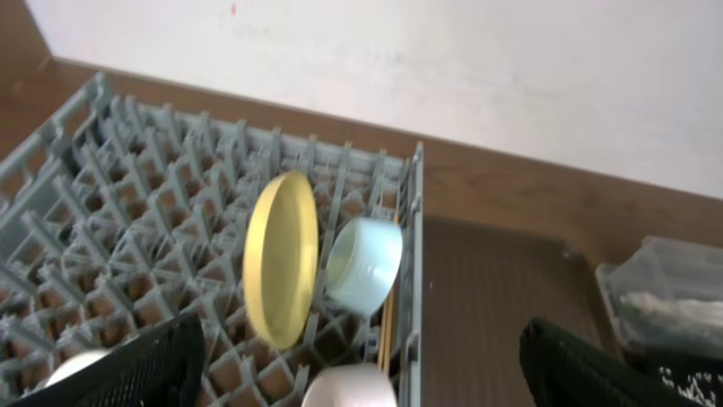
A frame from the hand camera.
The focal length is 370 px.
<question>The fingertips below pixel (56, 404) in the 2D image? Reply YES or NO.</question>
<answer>NO.</answer>
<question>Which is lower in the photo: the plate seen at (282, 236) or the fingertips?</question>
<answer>The fingertips.</answer>
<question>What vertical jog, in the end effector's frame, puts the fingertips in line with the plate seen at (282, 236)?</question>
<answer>Down 5.6 in.</answer>
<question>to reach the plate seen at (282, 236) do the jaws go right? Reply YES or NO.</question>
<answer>NO.</answer>
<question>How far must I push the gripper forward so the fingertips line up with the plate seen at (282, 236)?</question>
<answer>11.2 in.</answer>
